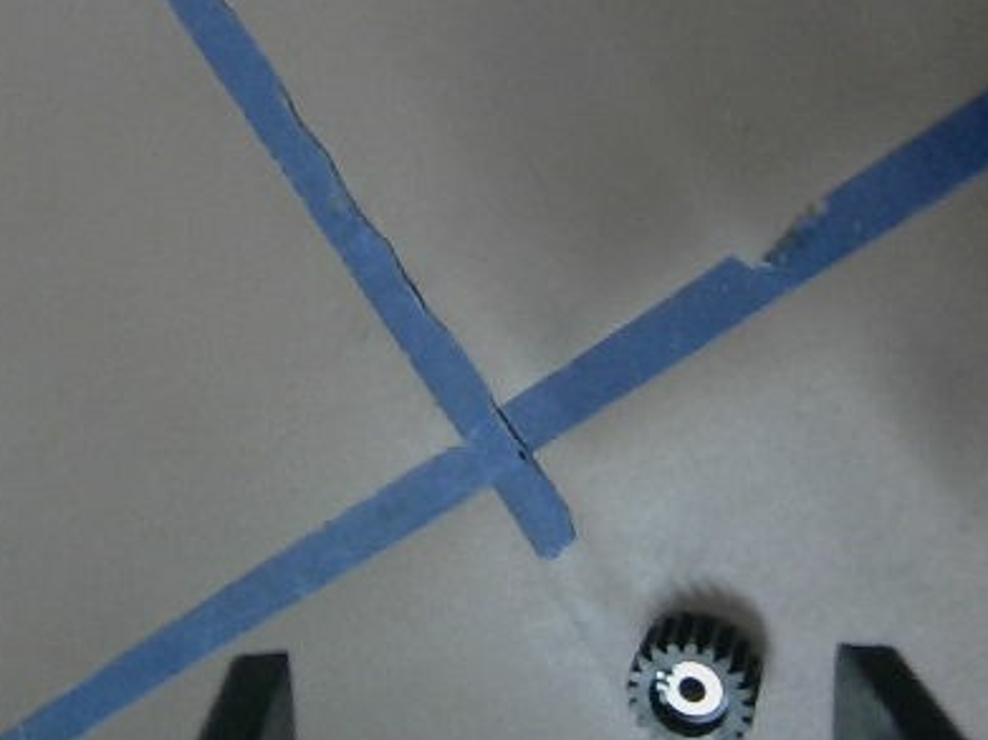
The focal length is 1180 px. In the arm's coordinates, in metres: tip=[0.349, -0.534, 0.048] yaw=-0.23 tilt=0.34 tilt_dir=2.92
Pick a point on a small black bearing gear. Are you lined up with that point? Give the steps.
Small black bearing gear: pixel (696, 670)
Where the gripper would land: (635, 570)
Gap right in the picture ≈ 0.012 m
Gap up in the picture ≈ -0.015 m
Picture right, in the arm's axes = (cos(yaw), sin(yaw)) = (cos(-0.23), sin(-0.23)) = (0.974, -0.228)
Picture up, in the arm's axes = (-sin(yaw), cos(yaw)) = (0.228, 0.974)
Move = gap right × picture right + gap up × picture up = 0.012 × (0.974, -0.228) + (-0.015) × (0.228, 0.974) = (0.008, -0.017) m
New position = tip + move = (0.349, -0.534) + (0.008, -0.017) = (0.357, -0.551) m
Distance to move = √(0.008² + (-0.017)²) = 0.019 m
Lined up (within 0.02 m)? 0.019 < 0.02, so yes
